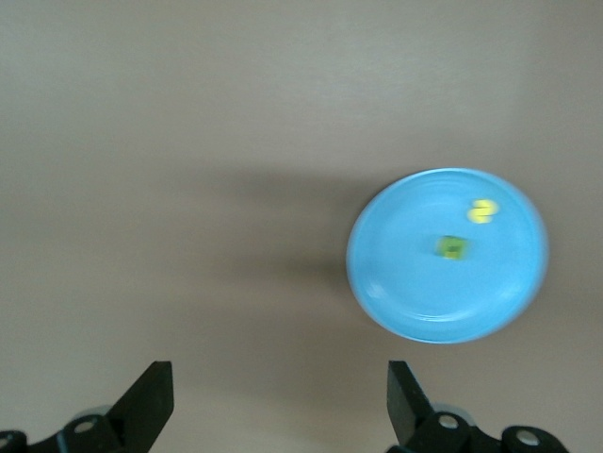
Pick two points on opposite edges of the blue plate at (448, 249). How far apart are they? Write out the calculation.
Physical span ≈ 19.5 cm
Edge pixels: (447, 168), (447, 343)
Apparent span = 343 − 168 = 175 px
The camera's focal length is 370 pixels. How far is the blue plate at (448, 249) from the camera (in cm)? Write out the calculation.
Depth = focal length × physical span ÷ apparent span = 370 × 19.5 ÷ 175 = 41.2 cm
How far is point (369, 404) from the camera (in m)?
0.467
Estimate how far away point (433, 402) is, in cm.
46.0
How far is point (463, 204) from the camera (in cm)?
38.5
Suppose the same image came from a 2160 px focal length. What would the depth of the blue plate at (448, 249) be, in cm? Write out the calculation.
Depth = focal length × physical span ÷ apparent span = 2160 × 19.5 ÷ 175 = 240.7 cm
